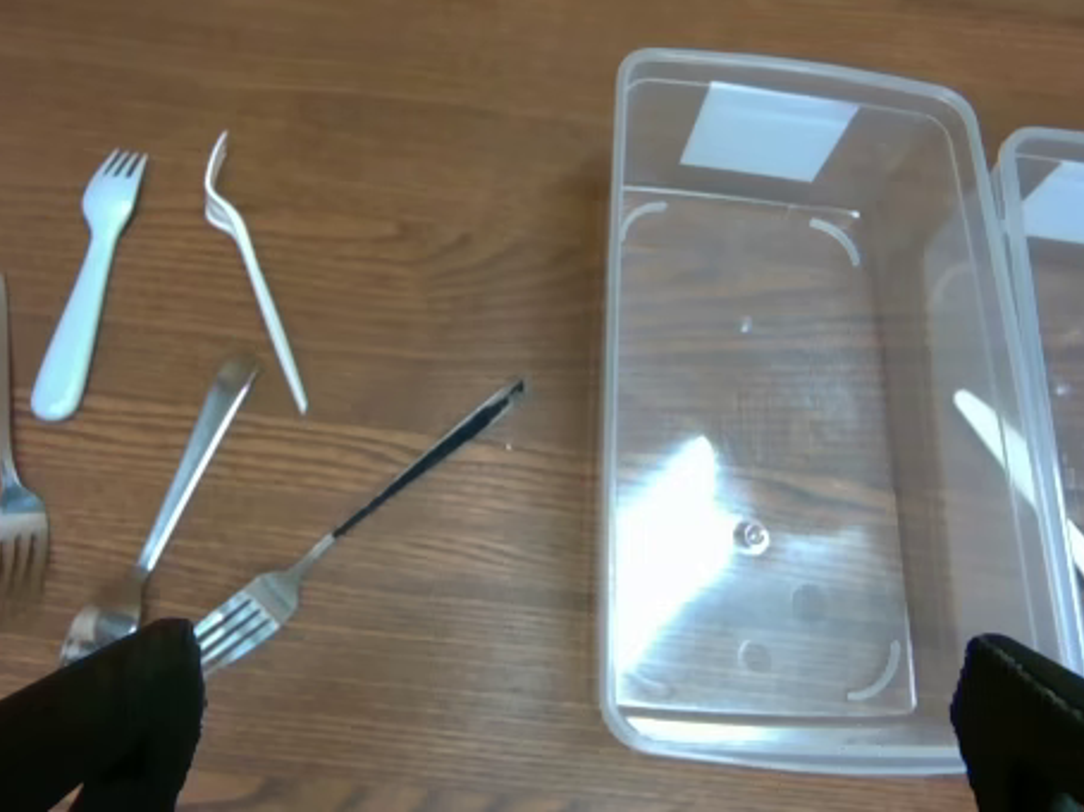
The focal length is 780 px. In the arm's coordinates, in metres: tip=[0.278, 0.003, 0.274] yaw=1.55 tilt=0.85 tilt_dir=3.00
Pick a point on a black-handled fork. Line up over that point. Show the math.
Black-handled fork: pixel (442, 450)
Spot straight below the gripper: (492, 687)
Offset right in the picture: about -0.031 m
Offset up in the picture: about 0.111 m
Picture right, in the arm's axes = (cos(yaw), sin(yaw)) = (cos(1.55), sin(1.55)) = (0.021, 1.000)
Picture up, in the arm's axes = (-sin(yaw), cos(yaw)) = (-1.000, 0.021)
Move = offset right * picture right + offset up * picture up = -0.031 * (0.021, 1.000) + 0.111 * (-1.000, 0.021) = (-0.112, -0.029) m
Goal = tip + move = (0.278, 0.003) + (-0.112, -0.029) = (0.166, -0.026) m
Length of the move = sqrt((-0.112)^2 + (-0.029)^2) = 0.116 m
Lined up before moving (within 0.02 m)? 0.116 >= 0.02, so no
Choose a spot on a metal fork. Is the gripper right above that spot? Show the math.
Metal fork: pixel (17, 514)
Spot straight below the gripper: (492, 687)
Offset right in the picture: about -0.220 m
Offset up in the picture: about 0.069 m
Picture right, in the arm's axes = (cos(yaw), sin(yaw)) = (cos(1.55), sin(1.55)) = (0.021, 1.000)
Picture up, in the arm's axes = (-sin(yaw), cos(yaw)) = (-1.000, 0.021)
Move = offset right * picture right + offset up * picture up = -0.220 * (0.021, 1.000) + 0.069 * (-1.000, 0.021) = (-0.074, -0.219) m
Goal = tip + move = (0.278, 0.003) + (-0.074, -0.219) = (0.204, -0.216) m
Length of the move = sqrt((-0.074)^2 + (-0.219)^2) = 0.231 m
Lined up (within 0.02 m)? 0.231 >= 0.02, so no
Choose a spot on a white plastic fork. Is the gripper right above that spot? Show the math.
White plastic fork: pixel (87, 285)
Spot straight below the gripper: (492, 687)
Offset right in the picture: about -0.218 m
Offset up in the picture: about 0.189 m
Picture right, in the arm's axes = (cos(yaw), sin(yaw)) = (cos(1.55), sin(1.55)) = (0.021, 1.000)
Picture up, in the arm's axes = (-sin(yaw), cos(yaw)) = (-1.000, 0.021)
Move = offset right * picture right + offset up * picture up = -0.218 * (0.021, 1.000) + 0.189 * (-1.000, 0.021) = (-0.194, -0.214) m
Goal = tip + move = (0.278, 0.003) + (-0.194, -0.214) = (0.084, -0.211) m
Length of the move = sqrt((-0.194)^2 + (-0.214)^2) = 0.289 m
Lined up (within 0.02 m)? 0.289 >= 0.02, so no
